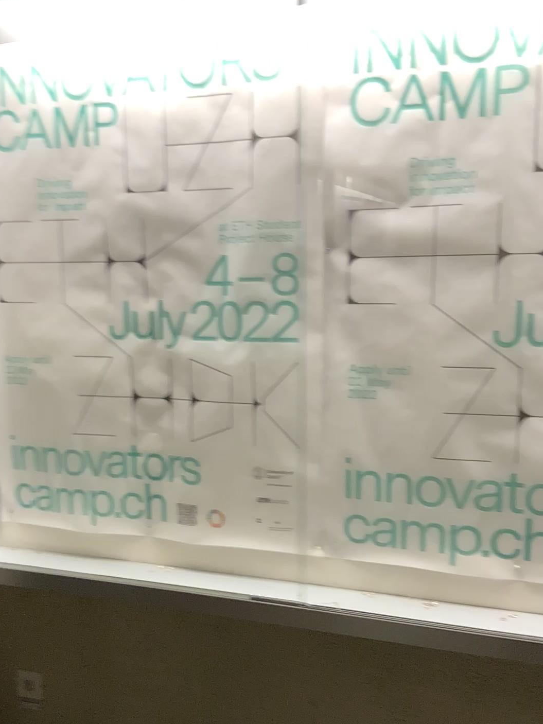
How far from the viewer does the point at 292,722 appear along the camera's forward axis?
208cm

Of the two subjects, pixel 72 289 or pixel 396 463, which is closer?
pixel 396 463

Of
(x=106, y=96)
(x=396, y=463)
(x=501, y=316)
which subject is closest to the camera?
(x=501, y=316)

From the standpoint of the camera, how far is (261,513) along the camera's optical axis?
1995mm

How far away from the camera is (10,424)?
2198 mm

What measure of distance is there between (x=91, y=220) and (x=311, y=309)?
0.60 meters

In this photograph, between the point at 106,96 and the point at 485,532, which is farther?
the point at 106,96

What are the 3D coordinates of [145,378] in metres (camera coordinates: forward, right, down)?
(2.05, -0.32, 0.04)

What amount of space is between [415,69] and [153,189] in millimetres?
653

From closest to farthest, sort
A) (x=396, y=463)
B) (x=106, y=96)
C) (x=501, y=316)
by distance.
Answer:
(x=501, y=316) < (x=396, y=463) < (x=106, y=96)

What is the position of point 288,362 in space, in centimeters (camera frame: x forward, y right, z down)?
(193, 4, 0)

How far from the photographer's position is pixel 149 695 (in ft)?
7.24

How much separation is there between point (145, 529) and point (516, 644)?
934mm

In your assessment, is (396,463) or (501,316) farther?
(396,463)

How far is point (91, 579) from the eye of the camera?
81.7 inches

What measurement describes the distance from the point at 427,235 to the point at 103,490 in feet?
3.41

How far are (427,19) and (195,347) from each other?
34.4 inches

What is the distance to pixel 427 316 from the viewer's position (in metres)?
1.81

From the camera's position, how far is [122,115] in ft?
6.53

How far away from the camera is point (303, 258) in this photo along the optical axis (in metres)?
1.89

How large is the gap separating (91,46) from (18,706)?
183cm

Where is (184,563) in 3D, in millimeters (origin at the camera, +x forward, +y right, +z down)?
(2084, -223, 517)

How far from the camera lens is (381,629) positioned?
1869 millimetres
